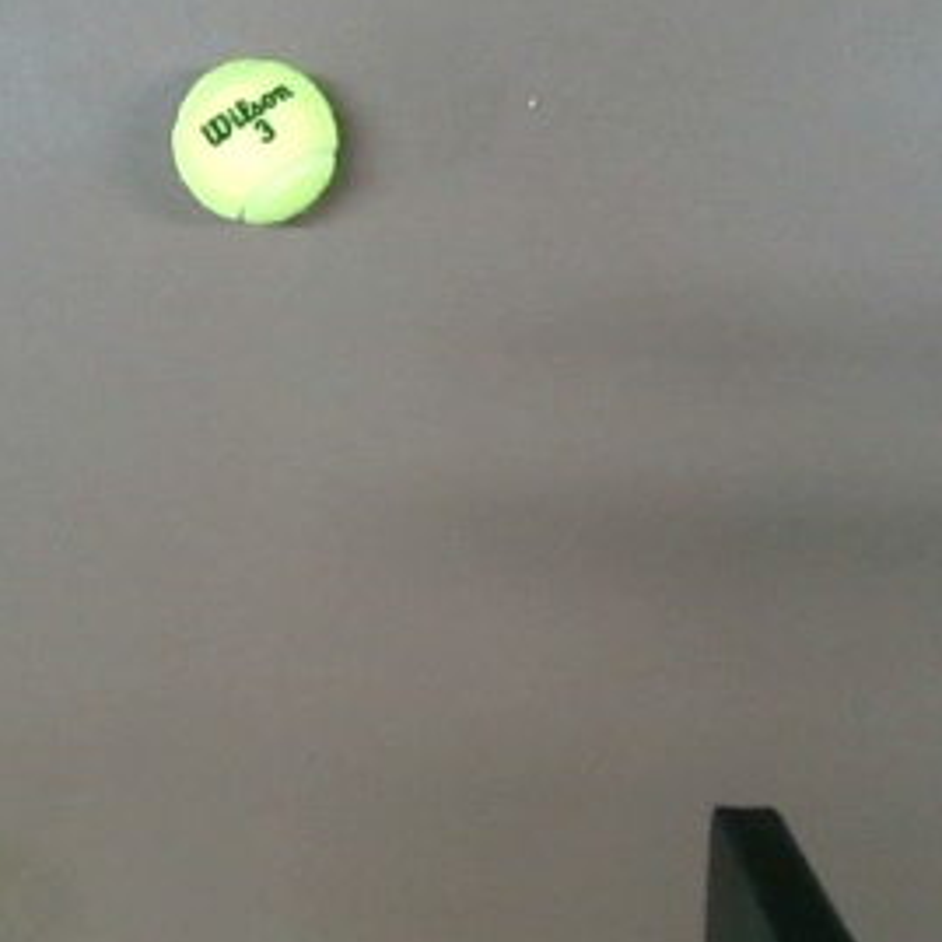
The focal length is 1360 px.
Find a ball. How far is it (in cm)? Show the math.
Location: (257, 127)
Opposite edges: (173, 141), (337, 141)
Size in pixels = 337 − 173 = 164 px
Actual size ≈ 6.8 cm
Distance = focal length × actual size / size in pixels = 1360 × 6.8 / 164 = 56.4 cm
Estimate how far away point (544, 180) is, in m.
0.615
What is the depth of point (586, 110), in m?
0.610
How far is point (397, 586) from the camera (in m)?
0.643
